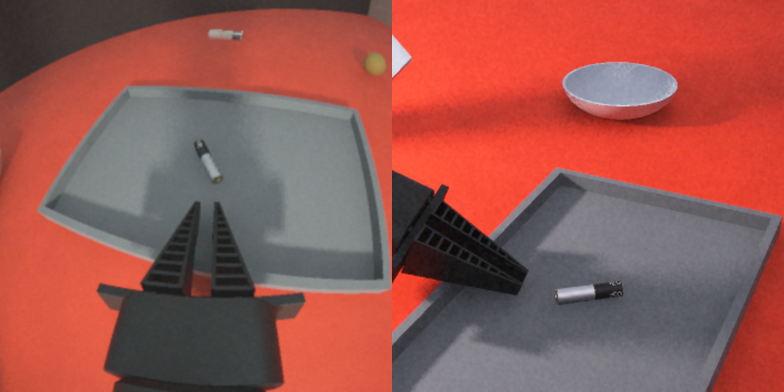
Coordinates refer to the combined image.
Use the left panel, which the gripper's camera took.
(1) Move the end effector until it points at the ball — how far in each direction, sideways and vertical?
Options: left by 25.4 cm / down by 11.4 cm | right by 25.4 cm / up by 11.4 cm | right by 25.4 cm / down by 11.4 cm | left by 25.4 cm / up by 11.4 cm
Solution: right by 25.4 cm / up by 11.4 cm
(2) Would the hand remain short of the ball following a 36 cm forward move along its axis?
Options: Yes | No
Solution: No
(3) How far is the battery at pixel (x=208, y=162) beyond where the jaws currently end, along the gripper axis?
Options: 5.0 cm | 2.4 cm | 7.3 cm | 3.4 cm
Solution: 3.4 cm
